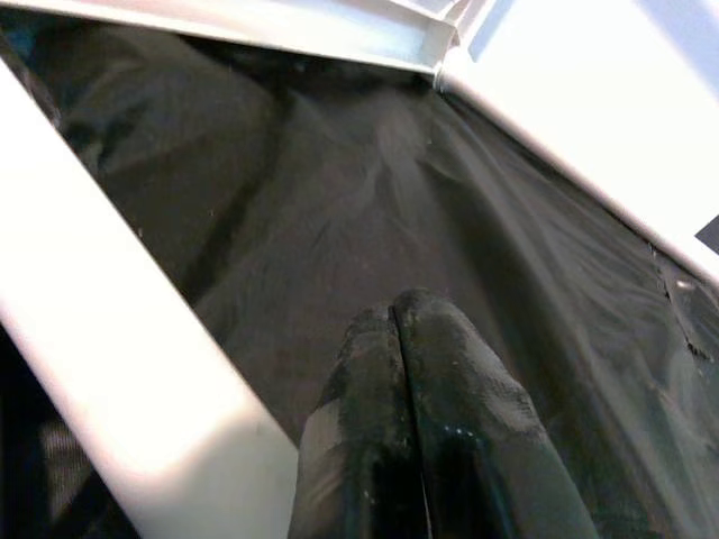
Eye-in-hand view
Operator: What's the distance to the low leg at <124, 383> from the camera position? Answer in centimetres.
Robot: 11.2 centimeters
Operator: Checking: how far is the point at <179, 36> from my camera right now? Answer in centimetres.
Robot: 24.3 centimeters
Operator: Work out which of the point at <163, 335> and the point at <146, 487> is closer to the camera.
Robot: The point at <146, 487>
Operator: How far does the point at <178, 320> lie from the point of view of this shot? Answer in centimetres.
Robot: 13.1 centimeters
